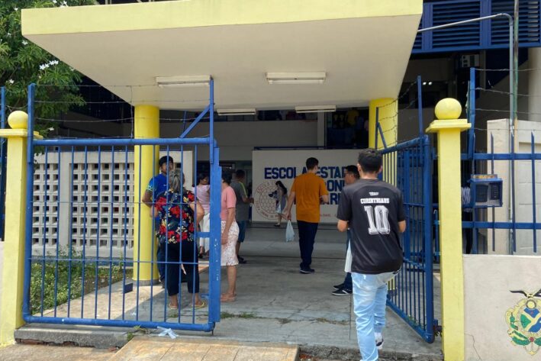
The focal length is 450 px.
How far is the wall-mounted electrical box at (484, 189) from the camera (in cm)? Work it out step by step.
Edge pixels: (469, 191), (502, 191)
Real size ~ 27.8 cm
Size in pixels = 502 - 469 = 33 px
Distance = focal length * real size / size in pixels = 450 * 27.8 / 33 = 379.1 cm
